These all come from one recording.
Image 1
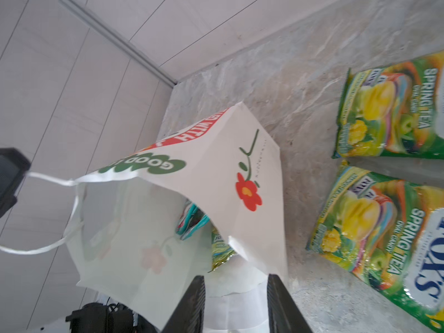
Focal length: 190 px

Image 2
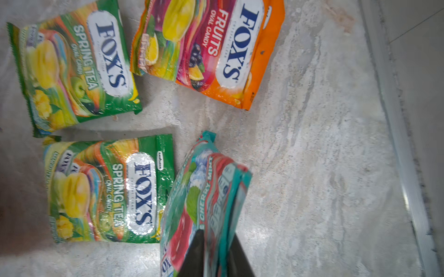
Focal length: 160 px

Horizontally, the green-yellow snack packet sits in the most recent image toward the left.
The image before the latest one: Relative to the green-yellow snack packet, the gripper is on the left.
